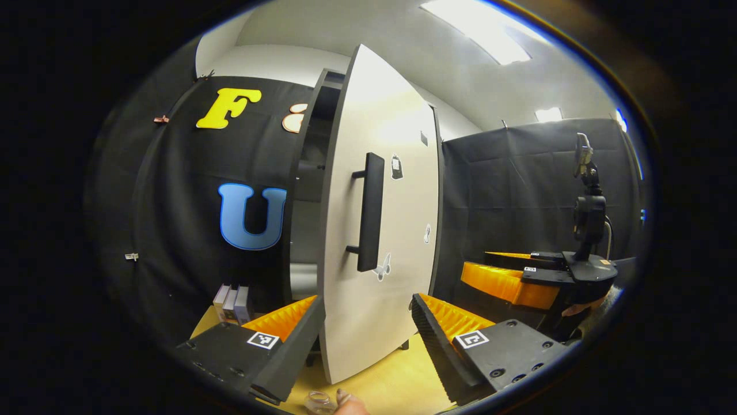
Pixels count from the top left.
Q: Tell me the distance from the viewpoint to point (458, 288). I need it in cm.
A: 110.7 cm
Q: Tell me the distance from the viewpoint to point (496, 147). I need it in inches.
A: 39.6 in
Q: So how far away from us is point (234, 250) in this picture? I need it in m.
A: 0.619 m
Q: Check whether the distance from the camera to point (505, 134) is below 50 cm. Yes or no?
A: no
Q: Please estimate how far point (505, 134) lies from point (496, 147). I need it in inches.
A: 7.1 in
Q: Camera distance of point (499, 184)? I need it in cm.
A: 98.2 cm
